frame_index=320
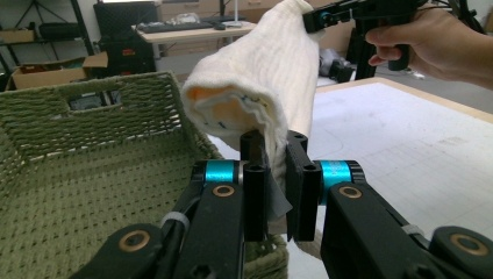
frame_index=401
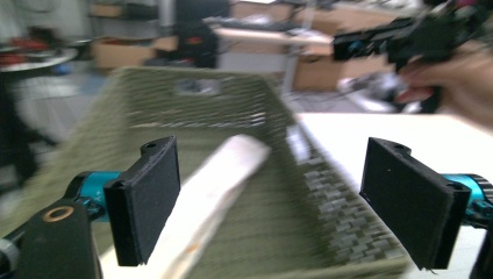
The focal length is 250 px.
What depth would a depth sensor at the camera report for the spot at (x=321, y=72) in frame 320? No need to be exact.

2640 mm

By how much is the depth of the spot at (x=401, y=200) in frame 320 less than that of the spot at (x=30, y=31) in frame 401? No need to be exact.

2071 mm

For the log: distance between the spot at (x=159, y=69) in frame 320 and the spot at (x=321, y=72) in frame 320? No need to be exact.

1638 mm

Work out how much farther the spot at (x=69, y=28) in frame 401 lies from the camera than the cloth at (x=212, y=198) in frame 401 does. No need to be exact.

2352 mm

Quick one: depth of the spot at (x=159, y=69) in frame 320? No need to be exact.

1840 mm

